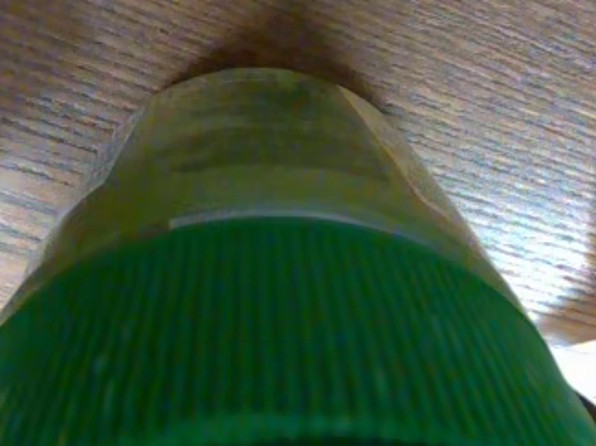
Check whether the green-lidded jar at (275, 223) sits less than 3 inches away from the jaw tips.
yes

